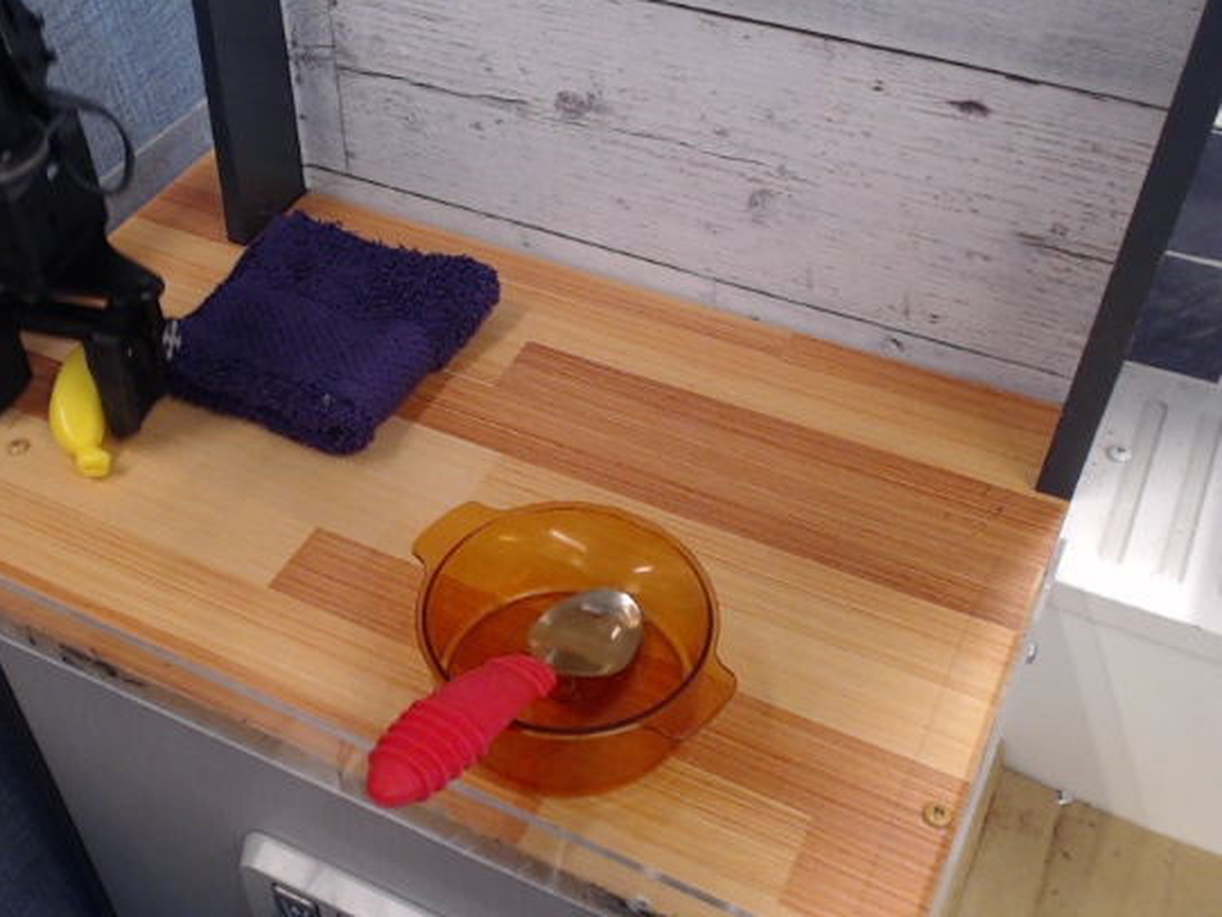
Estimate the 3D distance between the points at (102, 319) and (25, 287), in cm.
2.7
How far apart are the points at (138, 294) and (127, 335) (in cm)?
1.8
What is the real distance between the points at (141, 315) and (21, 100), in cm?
7.9
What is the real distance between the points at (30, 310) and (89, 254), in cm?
3.1
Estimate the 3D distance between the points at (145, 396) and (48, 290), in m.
0.059
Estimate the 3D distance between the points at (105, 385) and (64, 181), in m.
0.069
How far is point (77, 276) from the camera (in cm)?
45.7
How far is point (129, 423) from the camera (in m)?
0.487
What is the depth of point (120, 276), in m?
0.456
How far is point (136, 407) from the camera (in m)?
0.482
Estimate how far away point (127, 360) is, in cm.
46.4
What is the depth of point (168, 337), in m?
0.468
